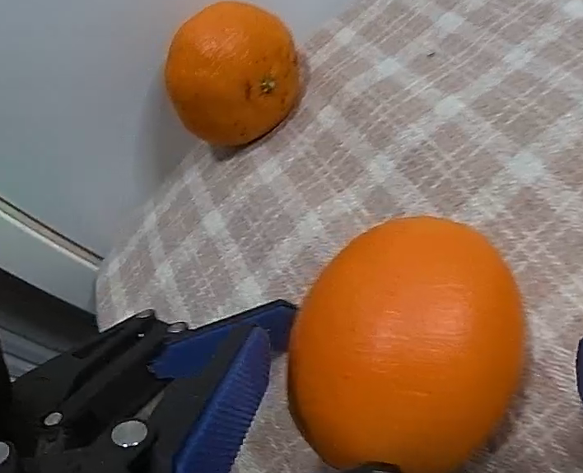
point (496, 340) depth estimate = 0.11m
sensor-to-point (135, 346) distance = 0.18m
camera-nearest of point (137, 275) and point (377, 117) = point (377, 117)
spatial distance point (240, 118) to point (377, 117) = 0.07m
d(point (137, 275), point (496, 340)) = 0.22m
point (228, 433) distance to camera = 0.10m
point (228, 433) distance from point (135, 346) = 0.10m
